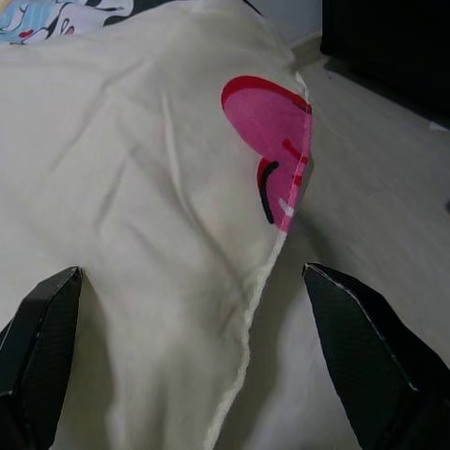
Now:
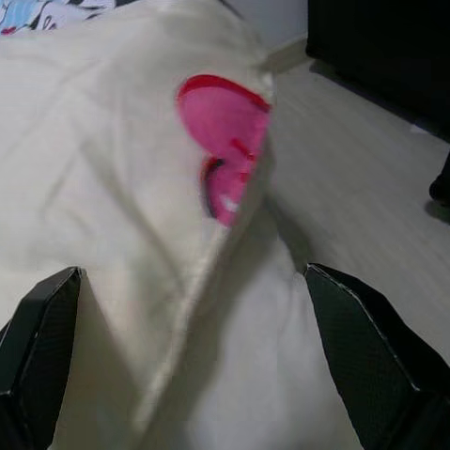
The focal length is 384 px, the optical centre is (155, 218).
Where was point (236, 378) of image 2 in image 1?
[294, 395]
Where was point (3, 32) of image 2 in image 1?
[21, 35]
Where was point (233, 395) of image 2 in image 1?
[293, 414]
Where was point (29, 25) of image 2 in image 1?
[47, 28]
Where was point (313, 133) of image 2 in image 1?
[328, 132]
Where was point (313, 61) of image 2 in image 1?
[327, 59]
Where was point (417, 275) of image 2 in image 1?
[440, 277]
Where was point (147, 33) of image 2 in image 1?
[182, 34]
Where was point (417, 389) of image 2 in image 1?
on the gripper
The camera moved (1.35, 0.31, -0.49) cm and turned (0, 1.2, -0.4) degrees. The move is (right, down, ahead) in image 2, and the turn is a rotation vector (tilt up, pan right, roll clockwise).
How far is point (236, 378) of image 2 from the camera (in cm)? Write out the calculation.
In image 1: (294, 395)
Lens distortion: small
With the camera's turn undone = (294, 395) rotated by (0, -1.2, 0.4) degrees = (284, 395)
Shift in x = 284 − 236 = 48 px
Pixels from centre = 284 − 155 = 129 px
Depth = (focal length × move right − pixels from centre × move ahead) / shift = (384 × 1.35 − 129 × (-0.49)) / 48 = (518.4 − (-63.21)) / 48 = 581.61 / 48 = 12.1 cm
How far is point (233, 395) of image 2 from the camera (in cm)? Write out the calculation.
In image 1: (293, 414)
Lens distortion: small
With the camera's turn undone = (293, 414) rotated by (0, -1.2, 0.4) degrees = (283, 414)
Shift in x = 283 − 233 = 50 px
Pixels from centre = 283 − 155 = 128 px
Depth = (focal length × move right − pixels from centre × move ahead) / shift = (384 × 1.35 − 128 × (-0.49)) / 50 = (518.4 − (-62.72)) / 50 = 581.12 / 50 = 11.6 cm
